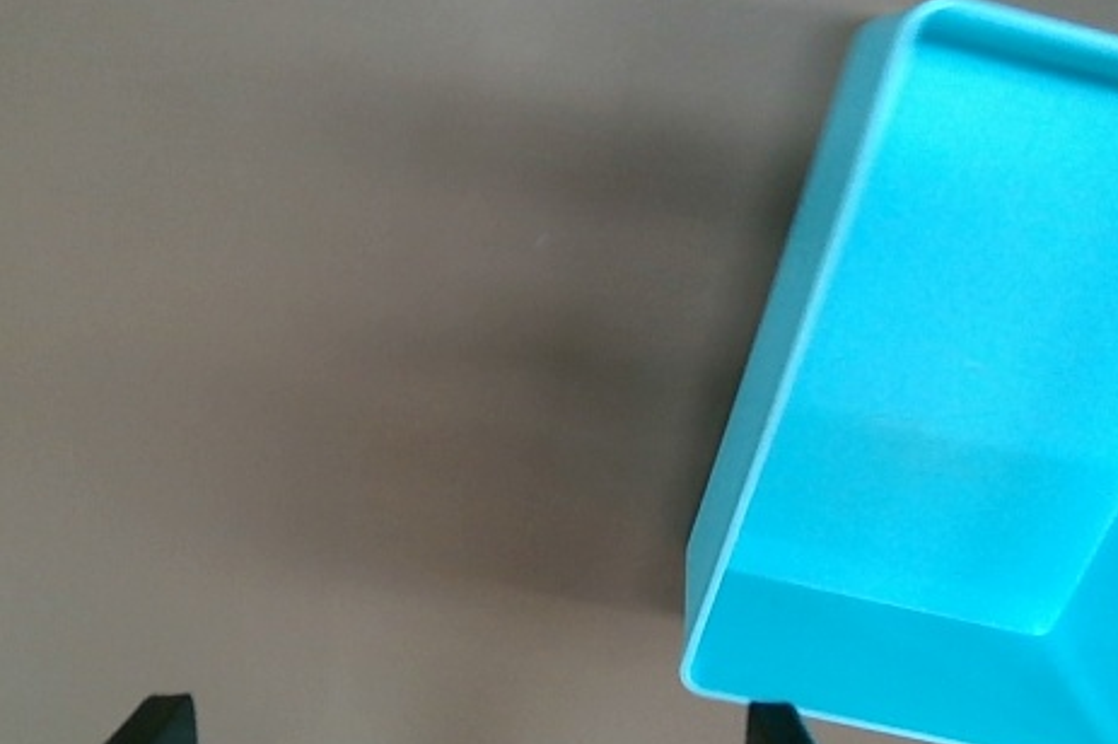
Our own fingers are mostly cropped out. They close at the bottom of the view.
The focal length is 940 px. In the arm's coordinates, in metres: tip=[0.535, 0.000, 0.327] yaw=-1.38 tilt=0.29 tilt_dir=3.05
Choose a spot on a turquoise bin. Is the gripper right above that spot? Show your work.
Turquoise bin: pixel (1005, 513)
Spot straight below the gripper: (566, 254)
Gap right in the image: about 0.240 m
Gap up in the image: about -0.143 m
Image right, in the arm's axes = (cos(yaw), sin(yaw)) = (cos(-1.38), sin(-1.38)) = (0.190, -0.982)
Image up, in the arm's axes = (-sin(yaw), cos(yaw)) = (0.982, 0.190)
Move = gap right * image right + gap up * image up = 0.240 * (0.190, -0.982) + (-0.143) * (0.982, 0.190) = (-0.095, -0.263) m
New position = tip + move = (0.535, 0.000) + (-0.095, -0.263) = (0.440, -0.263) m
Distance to move = sqrt((-0.095)^2 + (-0.263)^2) = 0.280 m
Lined up (within 0.02 m)? 0.280 >= 0.02, so no
